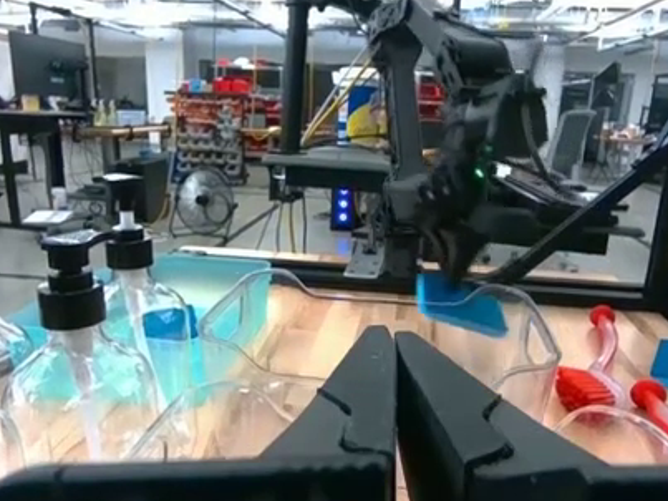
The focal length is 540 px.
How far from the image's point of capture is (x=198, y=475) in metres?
0.036

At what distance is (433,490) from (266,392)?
16.20 inches

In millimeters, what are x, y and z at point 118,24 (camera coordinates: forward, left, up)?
(4653, 1845, 1940)

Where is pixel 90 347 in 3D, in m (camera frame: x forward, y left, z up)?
(0.294, 0.132, -0.053)

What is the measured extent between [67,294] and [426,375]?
9.72 inches

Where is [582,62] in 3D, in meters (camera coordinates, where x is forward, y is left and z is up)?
(4.303, -2.024, 1.531)

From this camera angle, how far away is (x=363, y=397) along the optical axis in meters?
0.075

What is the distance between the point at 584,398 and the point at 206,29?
482.2cm

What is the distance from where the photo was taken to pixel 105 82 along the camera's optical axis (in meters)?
4.799

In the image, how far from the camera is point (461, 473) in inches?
2.47

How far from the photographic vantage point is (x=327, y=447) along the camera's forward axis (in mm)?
61

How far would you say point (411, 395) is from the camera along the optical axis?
0.084m

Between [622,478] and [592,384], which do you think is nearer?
[622,478]

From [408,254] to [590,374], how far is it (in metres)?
0.328

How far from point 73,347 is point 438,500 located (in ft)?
0.861

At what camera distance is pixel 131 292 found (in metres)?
0.374

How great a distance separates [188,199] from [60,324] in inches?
156.83

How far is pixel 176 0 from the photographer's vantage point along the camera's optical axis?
179.86 inches

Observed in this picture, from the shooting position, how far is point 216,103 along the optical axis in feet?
13.689
